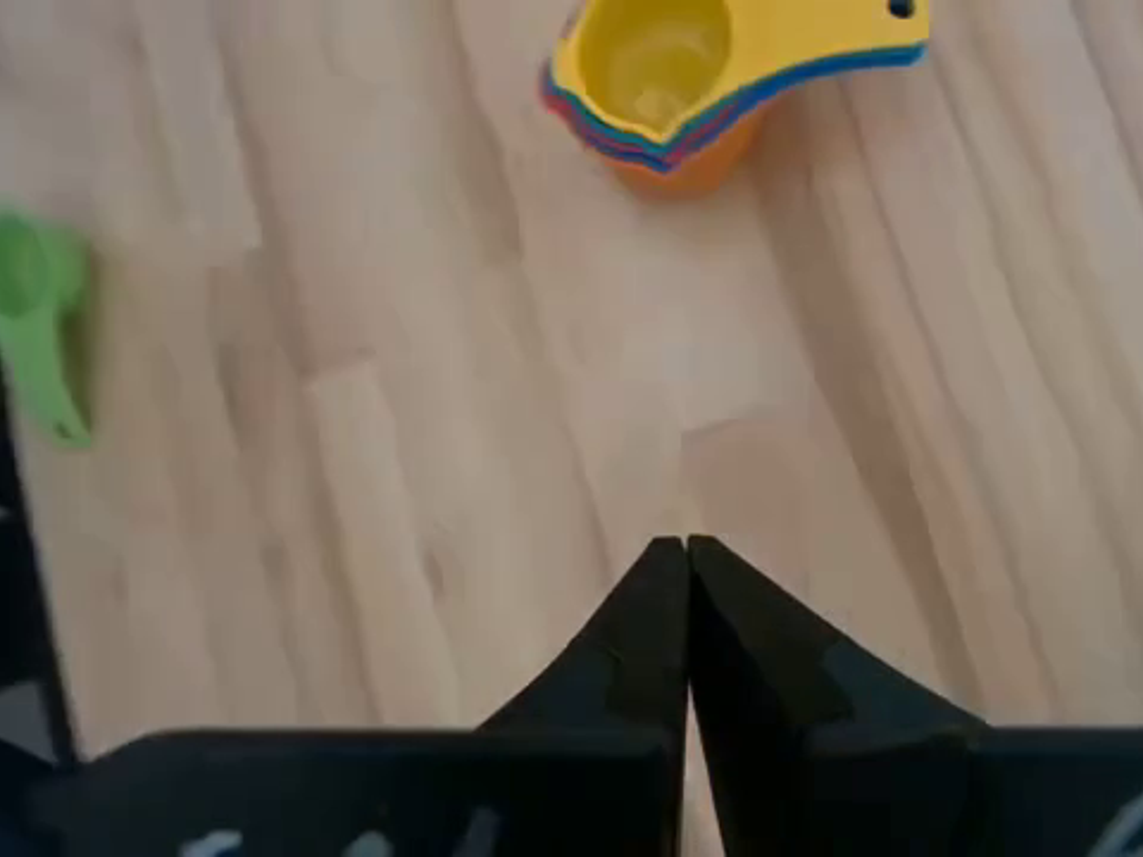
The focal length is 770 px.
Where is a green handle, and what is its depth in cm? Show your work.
Position in the image: (29, 258)
Edges: (27, 217), (30, 412)
Size in the image = √((30 − 27)² + (412 − 217)²) = 195 px
Physical size ≈ 10.8 cm
Depth = focal length × physical size / size in the image = 770 × 10.8 / 195 = 42.6 cm
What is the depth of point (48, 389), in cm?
42.4
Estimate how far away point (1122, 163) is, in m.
0.309
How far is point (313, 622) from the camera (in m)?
0.397
